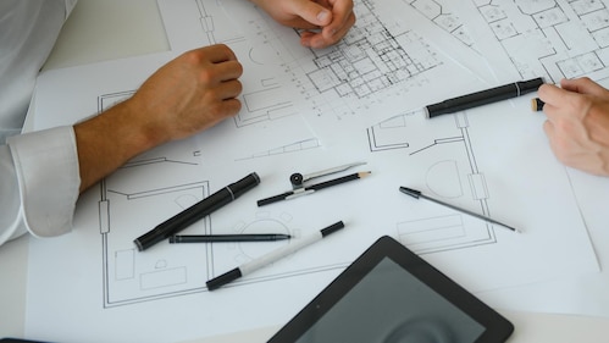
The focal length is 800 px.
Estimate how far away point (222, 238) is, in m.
1.051
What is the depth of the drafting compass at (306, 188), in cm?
110.1
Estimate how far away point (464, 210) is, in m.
1.073
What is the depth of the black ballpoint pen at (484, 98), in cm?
118.8
